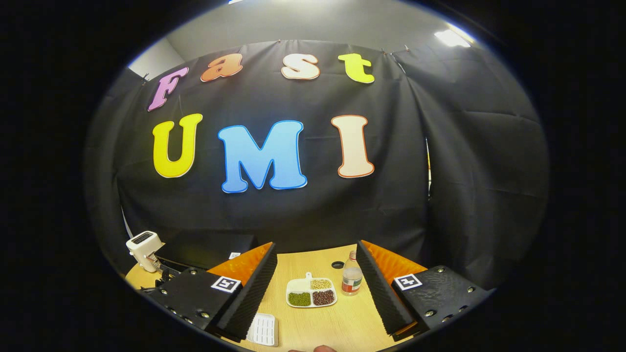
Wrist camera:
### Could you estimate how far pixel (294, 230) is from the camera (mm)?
596 mm

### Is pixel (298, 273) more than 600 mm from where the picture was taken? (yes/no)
no

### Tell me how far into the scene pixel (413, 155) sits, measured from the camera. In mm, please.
637 mm

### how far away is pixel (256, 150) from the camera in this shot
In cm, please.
55.8 cm

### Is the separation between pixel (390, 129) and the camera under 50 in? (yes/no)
yes

